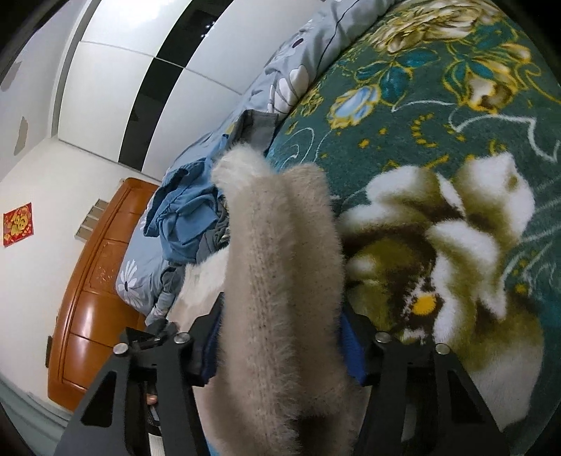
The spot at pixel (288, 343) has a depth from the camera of 8.0cm.
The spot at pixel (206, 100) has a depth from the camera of 132.7cm.
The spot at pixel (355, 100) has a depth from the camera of 18.3cm.
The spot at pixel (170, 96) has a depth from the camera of 123.8cm.
